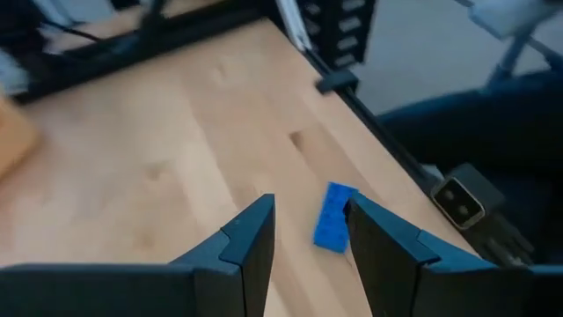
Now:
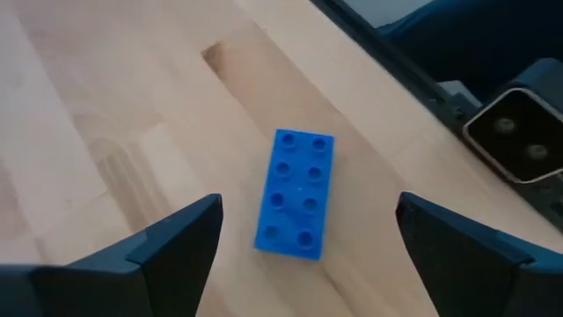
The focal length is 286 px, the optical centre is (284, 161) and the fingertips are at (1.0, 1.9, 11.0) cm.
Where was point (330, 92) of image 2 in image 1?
[359, 165]
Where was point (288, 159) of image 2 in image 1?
[334, 197]
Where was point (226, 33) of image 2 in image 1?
[303, 126]
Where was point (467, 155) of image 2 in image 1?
[435, 210]
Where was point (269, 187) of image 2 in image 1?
[324, 210]
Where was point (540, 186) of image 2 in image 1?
[471, 231]
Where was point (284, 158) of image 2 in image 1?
[331, 196]
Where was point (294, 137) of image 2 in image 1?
[337, 187]
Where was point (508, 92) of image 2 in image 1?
[450, 178]
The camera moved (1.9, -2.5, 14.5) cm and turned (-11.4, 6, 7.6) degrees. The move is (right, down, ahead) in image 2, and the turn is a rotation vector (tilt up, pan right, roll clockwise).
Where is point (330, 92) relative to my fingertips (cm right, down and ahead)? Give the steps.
Same point in image 1: (359, 165)
Lens distortion: small
Corrected for the turn = (359, 165) rotated by (11.4, -6, -7.6) degrees = (325, 100)
Disparity in y = 100 − 92 = 8 px, too small to triangulate
Depth ≈ 18.3 cm
Right of the camera = (x − centre x) × depth / focal length = (330 − 284) × 18.3 / 286 = 2.9 cm
Down from the camera = (y − centre y) × depth / focal length = (92 − 161) × 18.3 / 286 = -4.4 cm
Offset = (right, down, depth) − fingertips = (2.9, -4.4, 18.3) − (1.0, 1.9, 11.0) = (1.9, -6.3, 7.3) cm
Would the fingertips close on that exact spot? no
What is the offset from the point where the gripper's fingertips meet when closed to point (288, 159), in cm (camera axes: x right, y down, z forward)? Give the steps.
Same point in image 1: (334, 197)
Lens distortion: small
Corrected for the turn = (334, 197) rotated by (11.4, -6, -7.6) degrees = (304, 135)
Disparity in y = 135 − 159 = -24 px
Pixels from centre = 135 − 161 = -26 px
Depth = (focal length × move down − pixels from centre × move ahead) / disparity = (286 × (-2.5) − (-26) × 14.5) / (-24) = (-715 − (-377)) / (-24) = -338 / (-24) = 14.1 cm
Right of the camera = (x − centre x) × depth / focal length = (288 − 284) × 14.1 / 286 = 0.2 cm
Down from the camera = (y − centre y) × depth / focal length = (159 − 161) × 14.1 / 286 = -0.1 cm
Offset = (right, down, depth) − fingertips = (0.2, -0.1, 14.1) − (1.0, 1.9, 11.0) = (-0.8, -2.0, 3.1) cm
Would the fingertips close on that exact spot? no
